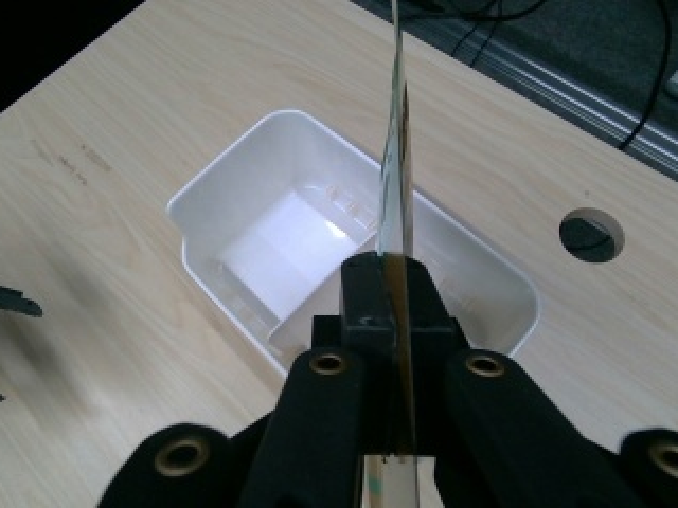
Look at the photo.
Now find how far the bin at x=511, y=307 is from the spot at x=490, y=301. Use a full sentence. As the crow flies, the spot at x=490, y=301 to the bin at x=511, y=307 is 0.9 inches.
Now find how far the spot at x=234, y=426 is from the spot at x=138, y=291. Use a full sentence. As the crow flies, the spot at x=138, y=291 to the spot at x=234, y=426 is 5.8 inches.
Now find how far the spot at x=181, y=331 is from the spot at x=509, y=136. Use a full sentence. As the crow flies, the spot at x=509, y=136 to the spot at x=181, y=331 is 13.2 inches.
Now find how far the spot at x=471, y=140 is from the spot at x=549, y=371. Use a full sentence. As the crow flies, the spot at x=549, y=371 to the spot at x=471, y=140 is 8.3 inches.
